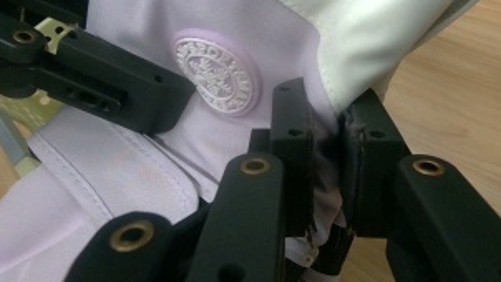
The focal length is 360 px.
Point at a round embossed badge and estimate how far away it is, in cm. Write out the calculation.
Location: (216, 65)
Edges: (179, 32), (252, 105)
Apparent size = sqrt((252 - 179)^2 + (105 - 32)^2) = 103 px
Physical size: about 2.8 cm
Depth = focal length * physical size / apparent size = 360 * 2.8 / 103 = 9.8 cm
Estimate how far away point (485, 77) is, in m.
0.287
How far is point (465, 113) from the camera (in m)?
0.272
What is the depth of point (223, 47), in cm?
9.6
